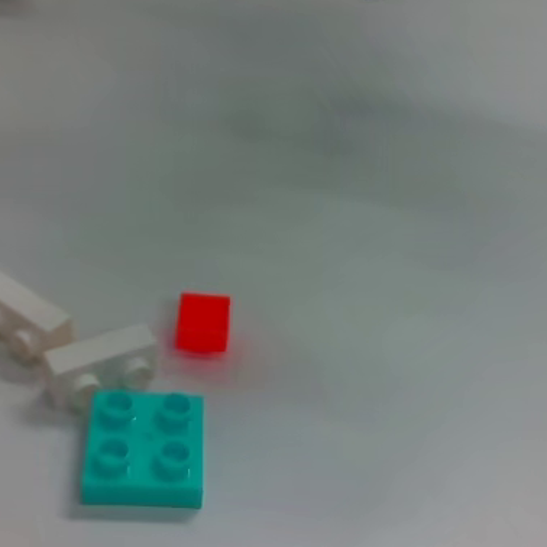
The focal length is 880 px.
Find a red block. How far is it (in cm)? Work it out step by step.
Pixel: (204, 319)
Edges: (200, 353), (206, 293)
Size in the image = sqrt((206 - 200)**2 + (353 - 293)**2) = 60 px
True size ~ 1.9 cm
Distance = focal length * true size / size in the image = 880 * 1.9 / 60 = 27.9 cm
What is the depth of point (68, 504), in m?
0.228
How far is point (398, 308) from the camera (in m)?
0.291
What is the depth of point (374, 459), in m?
0.245
